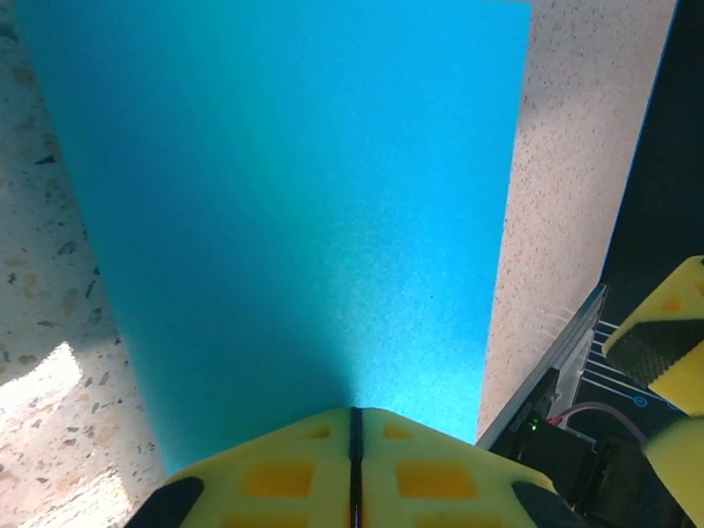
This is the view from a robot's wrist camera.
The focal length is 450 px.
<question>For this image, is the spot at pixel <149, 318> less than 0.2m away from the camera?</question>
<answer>yep</answer>
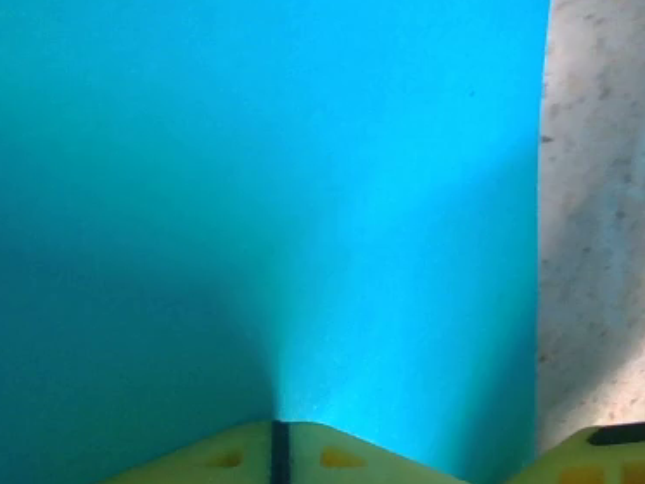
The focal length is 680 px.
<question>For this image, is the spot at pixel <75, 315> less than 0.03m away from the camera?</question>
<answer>nope</answer>
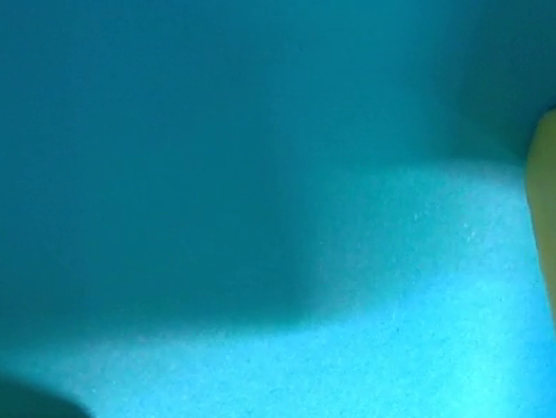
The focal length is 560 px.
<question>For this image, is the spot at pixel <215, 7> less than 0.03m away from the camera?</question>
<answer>nope</answer>
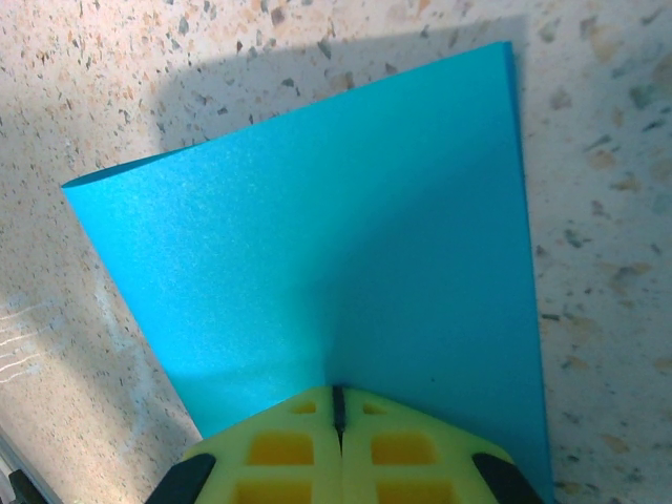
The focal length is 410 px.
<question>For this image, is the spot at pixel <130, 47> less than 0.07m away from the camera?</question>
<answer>nope</answer>
